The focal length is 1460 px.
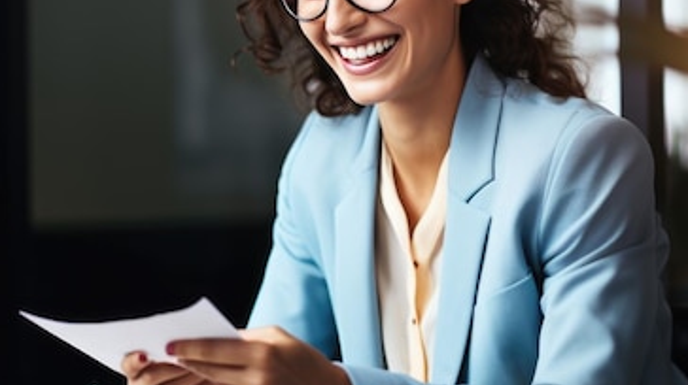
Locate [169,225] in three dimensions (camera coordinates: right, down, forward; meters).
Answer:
(-0.70, 0.13, 5.81)

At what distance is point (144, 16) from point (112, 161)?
2.17ft

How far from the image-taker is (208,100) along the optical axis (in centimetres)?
648

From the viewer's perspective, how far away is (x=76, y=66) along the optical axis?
6183 mm

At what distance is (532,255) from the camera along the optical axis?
161 centimetres

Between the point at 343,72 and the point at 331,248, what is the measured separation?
8.8 inches

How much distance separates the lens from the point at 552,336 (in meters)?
1.47

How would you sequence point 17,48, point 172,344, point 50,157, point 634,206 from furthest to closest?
point 50,157
point 17,48
point 634,206
point 172,344

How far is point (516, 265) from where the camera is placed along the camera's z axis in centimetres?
159

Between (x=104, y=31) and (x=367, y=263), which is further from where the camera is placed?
(x=104, y=31)

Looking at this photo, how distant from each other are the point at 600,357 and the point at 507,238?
21 centimetres

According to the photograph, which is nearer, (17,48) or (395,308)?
(395,308)

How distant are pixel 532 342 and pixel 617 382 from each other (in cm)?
18

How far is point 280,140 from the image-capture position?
652 cm

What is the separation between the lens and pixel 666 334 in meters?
1.64

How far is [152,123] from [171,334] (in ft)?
17.6

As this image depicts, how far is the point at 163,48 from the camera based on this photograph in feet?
21.0

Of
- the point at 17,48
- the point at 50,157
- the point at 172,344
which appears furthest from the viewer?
the point at 50,157

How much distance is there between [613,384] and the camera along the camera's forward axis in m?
1.43

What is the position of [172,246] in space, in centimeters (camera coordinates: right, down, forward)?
(-67, 21, 570)

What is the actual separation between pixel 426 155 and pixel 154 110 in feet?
15.6

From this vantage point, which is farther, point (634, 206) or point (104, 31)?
point (104, 31)

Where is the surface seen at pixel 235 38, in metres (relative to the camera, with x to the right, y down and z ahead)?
(-0.49, -0.69, 6.48)
